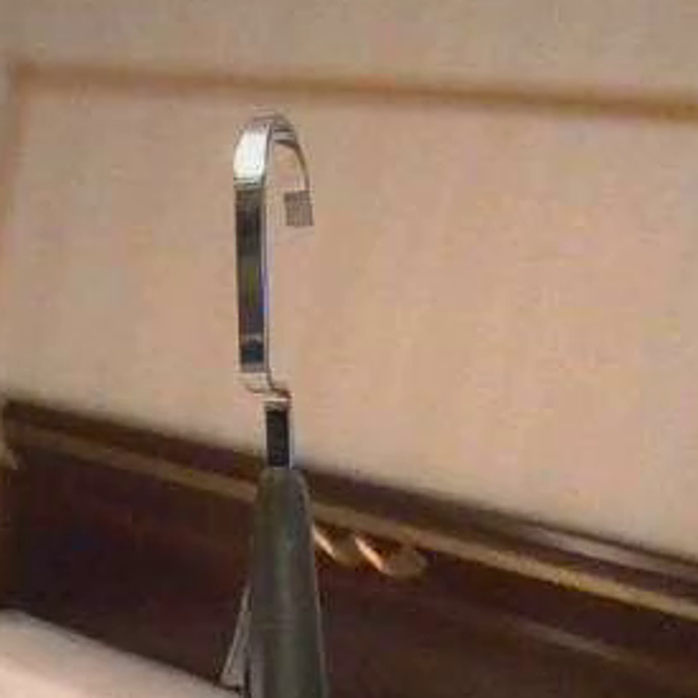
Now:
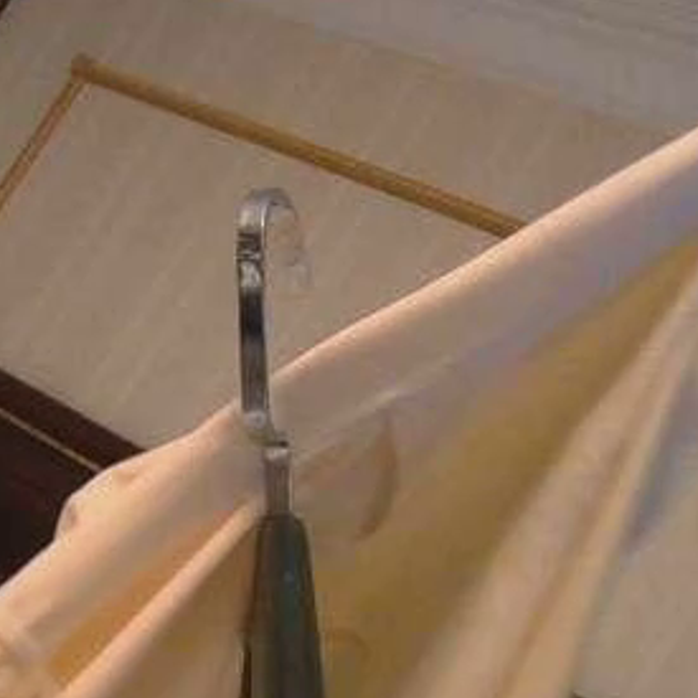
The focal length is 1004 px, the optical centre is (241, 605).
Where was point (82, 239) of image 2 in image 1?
[81, 252]
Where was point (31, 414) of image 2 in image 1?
[95, 440]
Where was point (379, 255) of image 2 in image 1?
[366, 172]
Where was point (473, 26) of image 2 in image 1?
out of view
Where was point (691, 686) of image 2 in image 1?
out of view
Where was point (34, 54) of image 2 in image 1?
out of view
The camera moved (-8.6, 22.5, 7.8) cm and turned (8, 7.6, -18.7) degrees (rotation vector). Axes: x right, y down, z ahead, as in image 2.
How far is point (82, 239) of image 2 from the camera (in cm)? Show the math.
Match in image 1: (81, 252)
Lens distortion: small
With the camera's turn undone = (81, 252) rotated by (-8, -7.6, 18.7) degrees = (51, 342)
Parallax in y = 342 - 239 = 103 px
Pixels from centre = 342 - 605 = -263 px
Depth = (focal length × move down - pixels from centre × move ahead) / parallax = (1004 × 22.5 - (-263) × 7.8) / 103 = (22590 - (-2051.4)) / 103 = 24641.4 / 103 = 239.2 cm
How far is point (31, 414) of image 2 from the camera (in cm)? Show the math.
Match in image 1: (95, 440)
Lens distortion: small
With the camera's turn undone = (95, 440) rotated by (-8, -7.6, 18.7) degrees = (0, 517)
Parallax in y = 517 - 414 = 103 px
Pixels from centre = 517 - 605 = -88 px
Depth = (focal length × move down - pixels from centre × move ahead) / parallax = (1004 × 22.5 - (-88) × 7.8) / 103 = (22590 - (-686.4)) / 103 = 23276.4 / 103 = 226.0 cm
